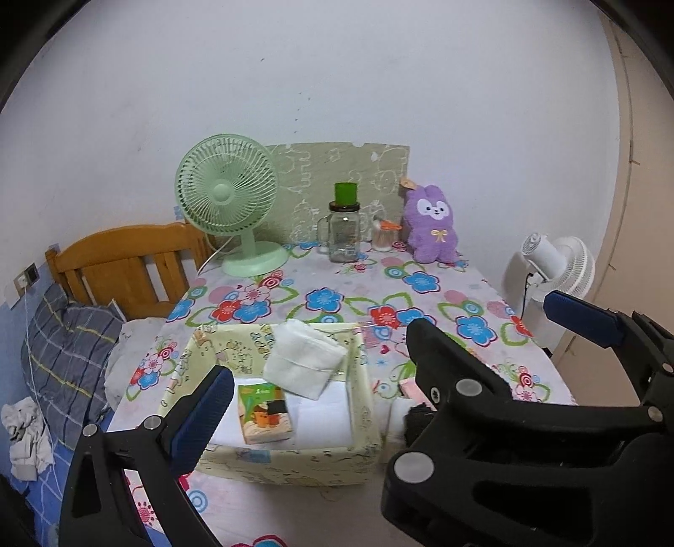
Q1. In standard image coordinates, is the x value of the wooden headboard at (127, 261) greater than half the image width?
A1. No

Q2. A curtain drawn sideways across the camera's view hides the green lid sooner than the green desk fan. Was it drawn from the right or left?
A2. Right

Q3. If I add a logo on one half, which half keeps it off the green desk fan, left or right?
A3. Right

